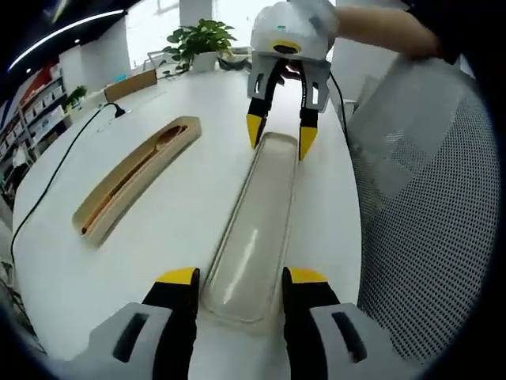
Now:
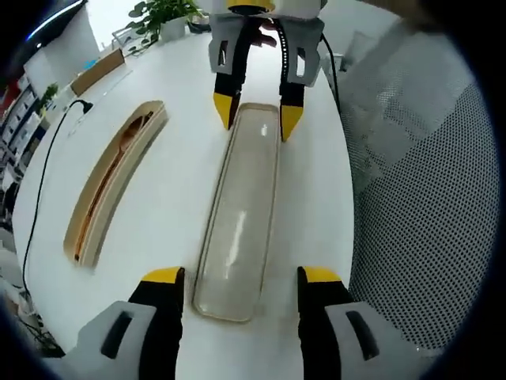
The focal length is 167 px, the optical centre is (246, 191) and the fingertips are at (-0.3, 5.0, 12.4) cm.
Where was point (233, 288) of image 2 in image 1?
[242, 292]
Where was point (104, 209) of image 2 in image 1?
[124, 198]
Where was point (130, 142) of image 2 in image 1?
[164, 145]
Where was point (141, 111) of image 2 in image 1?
[178, 122]
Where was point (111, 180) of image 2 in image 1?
[139, 173]
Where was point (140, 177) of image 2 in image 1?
[167, 177]
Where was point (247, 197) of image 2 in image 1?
[265, 209]
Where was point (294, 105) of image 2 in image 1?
[310, 126]
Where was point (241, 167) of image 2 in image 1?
[262, 182]
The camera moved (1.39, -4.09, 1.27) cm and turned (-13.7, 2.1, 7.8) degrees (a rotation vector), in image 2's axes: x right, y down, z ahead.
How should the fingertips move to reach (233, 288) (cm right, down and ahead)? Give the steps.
In image 1: (242, 292)
Lens distortion: too large to triangulate
Depth by eye ≈ 11.4 cm
Right of the camera ≈ -1.0 cm
Down from the camera ≈ 7.6 cm
From the fingertips = (right, down, depth) - fingertips = (-1.0, 7.6, 11.4) - (-0.3, 5.0, 12.4) = (-0.7, 2.6, -1.0) cm
Between the fingers? no
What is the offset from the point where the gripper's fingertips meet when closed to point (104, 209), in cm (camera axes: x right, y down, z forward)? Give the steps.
In image 1: (124, 198)
Lens distortion: too large to triangulate
Depth by eye ≈ 12.9 cm
Right of the camera ≈ -15.0 cm
Down from the camera ≈ 1.9 cm
From the fingertips = (right, down, depth) - fingertips = (-15.0, 1.9, 12.9) - (-0.3, 5.0, 12.4) = (-14.7, -3.1, 0.5) cm
Between the fingers? no
